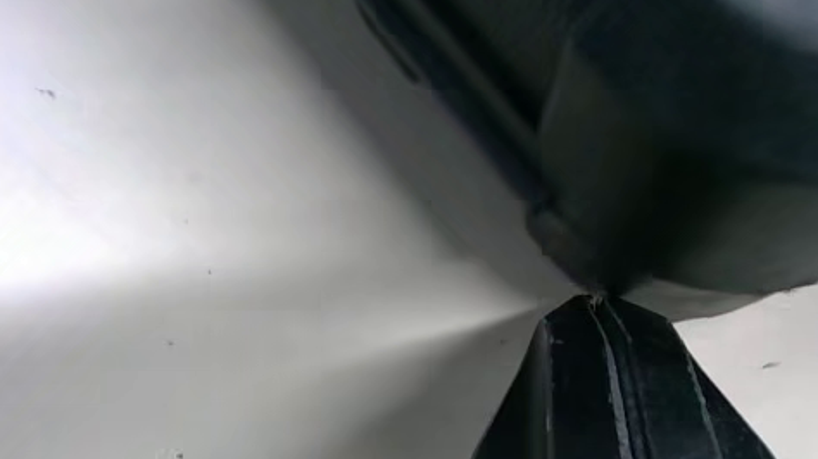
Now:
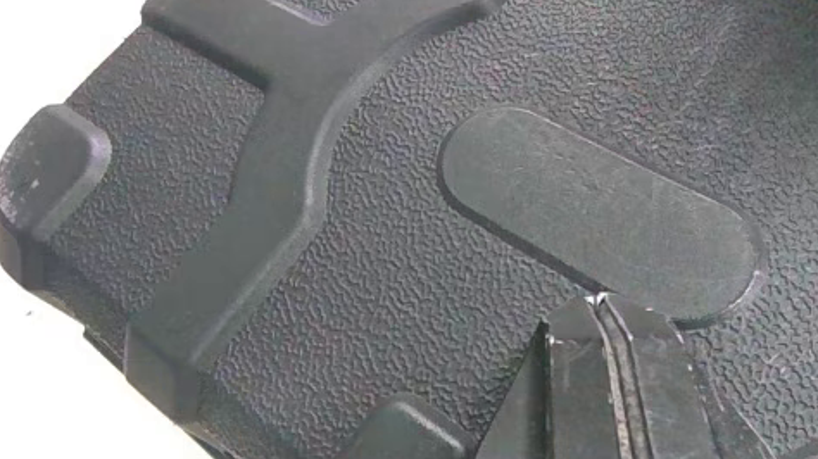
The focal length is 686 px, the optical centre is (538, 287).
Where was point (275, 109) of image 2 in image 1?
out of view
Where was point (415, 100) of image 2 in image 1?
out of view
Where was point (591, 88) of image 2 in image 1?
out of view
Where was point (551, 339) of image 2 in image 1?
on the gripper
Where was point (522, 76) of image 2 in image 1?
out of view
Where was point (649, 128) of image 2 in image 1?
out of view
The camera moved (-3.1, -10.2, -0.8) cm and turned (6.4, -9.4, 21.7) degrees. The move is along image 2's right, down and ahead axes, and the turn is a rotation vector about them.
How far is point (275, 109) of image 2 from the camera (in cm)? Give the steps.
Match in image 1: out of view, so can't triangulate
Depth by eye ≈ 13.1 cm
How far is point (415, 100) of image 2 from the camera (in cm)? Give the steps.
Match in image 1: out of view, so can't triangulate
Depth by eye ≈ 12.6 cm
